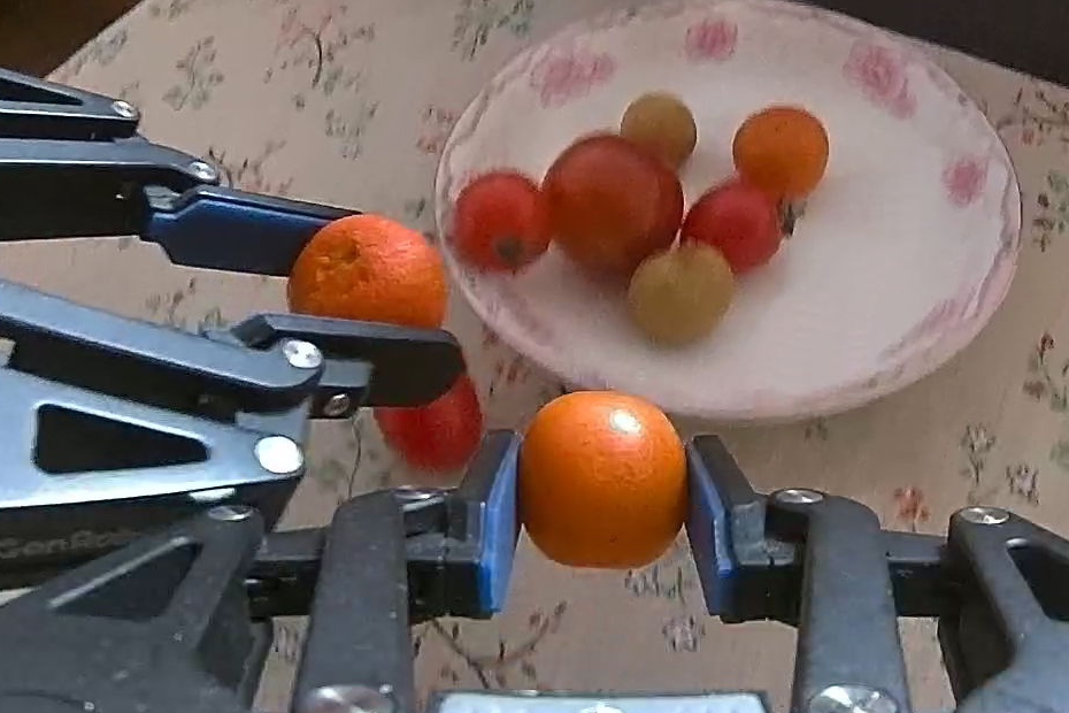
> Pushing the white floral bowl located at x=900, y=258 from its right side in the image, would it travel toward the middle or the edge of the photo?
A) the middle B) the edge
A) the middle
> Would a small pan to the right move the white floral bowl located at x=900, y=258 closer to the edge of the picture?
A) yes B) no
B) no
